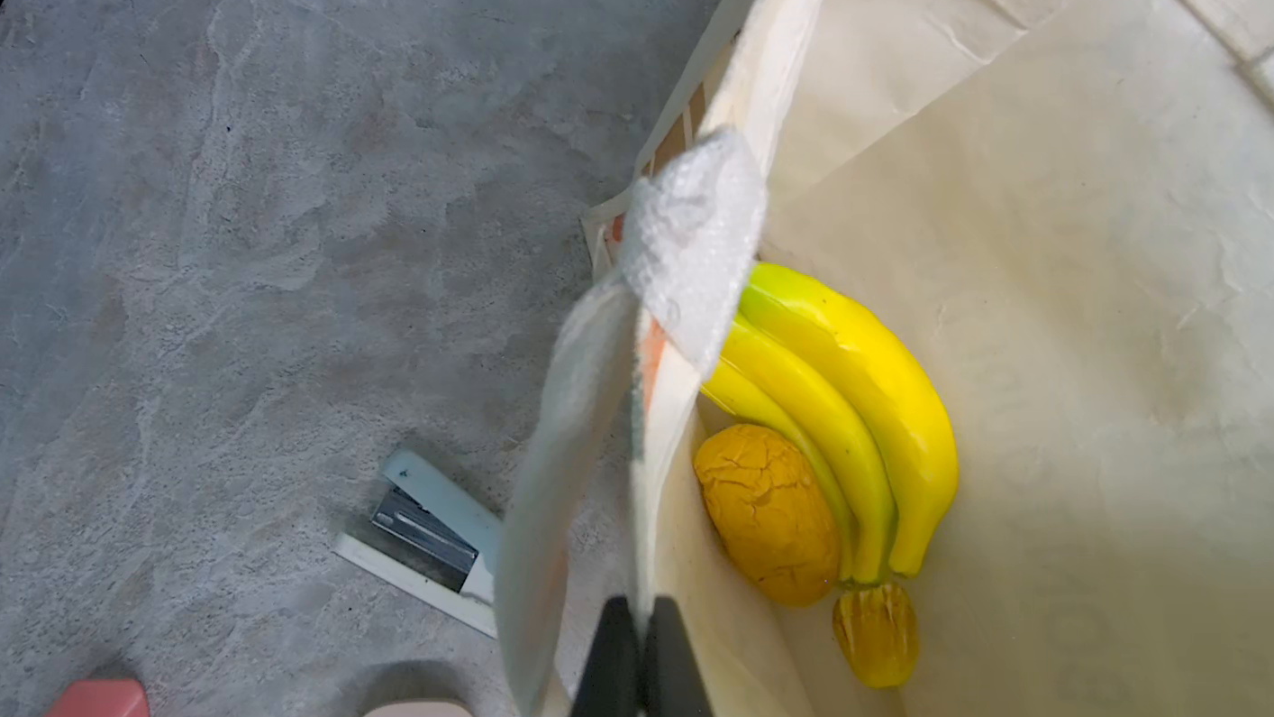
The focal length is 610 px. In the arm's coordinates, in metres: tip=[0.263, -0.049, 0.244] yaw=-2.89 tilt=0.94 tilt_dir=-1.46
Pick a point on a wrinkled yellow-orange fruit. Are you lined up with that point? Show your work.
Wrinkled yellow-orange fruit: pixel (767, 506)
Where the gripper would land if lowered straight down: (530, 604)
Offset right in the picture ~ 0.112 m
Offset up in the picture ~ 0.040 m
Picture right, in the arm's axes = (cos(yaw), sin(yaw)) = (cos(-2.89), sin(-2.89)) = (-0.969, -0.249)
Picture up, in the arm's axes = (-sin(yaw), cos(yaw)) = (0.249, -0.969)
Move = offset right * picture right + offset up * picture up = 0.112 * (-0.969, -0.249) + 0.040 * (0.249, -0.969) = (-0.099, -0.067) m
New position = tip + move = (0.263, -0.049) + (-0.099, -0.067) = (0.164, -0.116) m
Length of the move = sqrt((-0.099)**2 + (-0.067)**2) = 0.120 m
Lined up (within 0.02 m)? 0.120 >= 0.02, so no
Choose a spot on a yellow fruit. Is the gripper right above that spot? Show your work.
Yellow fruit: pixel (797, 311)
Where the gripper would land if lowered straight down: (530, 604)
Offset right in the picture ~ 0.112 m
Offset up in the picture ~ 0.117 m
Picture right, in the arm's axes = (cos(yaw), sin(yaw)) = (cos(-2.89), sin(-2.89)) = (-0.969, -0.249)
Picture up, in the arm's axes = (-sin(yaw), cos(yaw)) = (0.249, -0.969)
Move = offset right * picture right + offset up * picture up = 0.112 * (-0.969, -0.249) + 0.117 * (0.249, -0.969) = (-0.079, -0.141) m
New position = tip + move = (0.263, -0.049) + (-0.079, -0.141) = (0.184, -0.190) m
Length of the move = sqrt((-0.079)**2 + (-0.141)**2) = 0.162 m
Lined up (within 0.02 m)? 0.162 >= 0.02, so no
